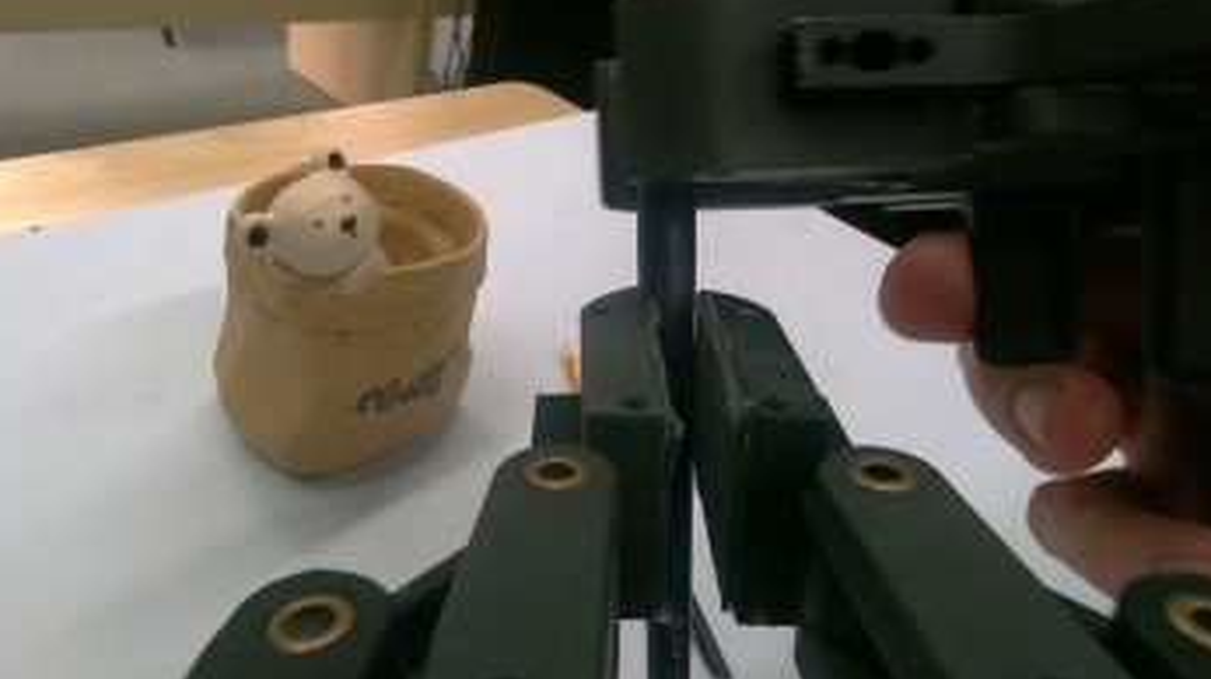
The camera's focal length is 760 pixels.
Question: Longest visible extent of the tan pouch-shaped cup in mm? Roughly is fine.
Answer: 103 millimetres

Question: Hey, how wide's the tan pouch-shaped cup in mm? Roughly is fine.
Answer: 72 millimetres

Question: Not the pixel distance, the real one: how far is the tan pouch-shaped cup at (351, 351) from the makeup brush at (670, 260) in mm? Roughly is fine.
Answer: 149 millimetres

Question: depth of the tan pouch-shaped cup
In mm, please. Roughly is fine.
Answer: 219 millimetres

